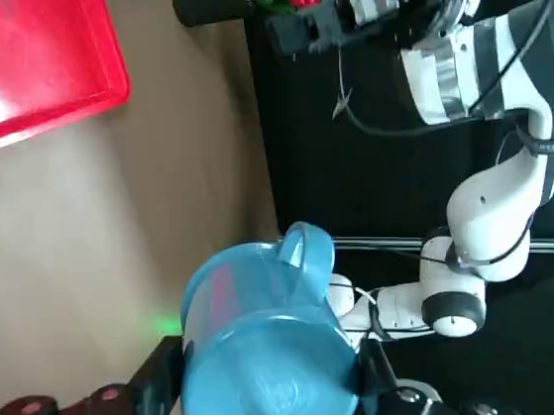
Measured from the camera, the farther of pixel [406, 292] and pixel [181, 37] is pixel [181, 37].
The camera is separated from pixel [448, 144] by 115 centimetres.
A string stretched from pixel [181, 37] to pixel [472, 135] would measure 85 centimetres.
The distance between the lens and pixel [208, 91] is 107 centimetres.
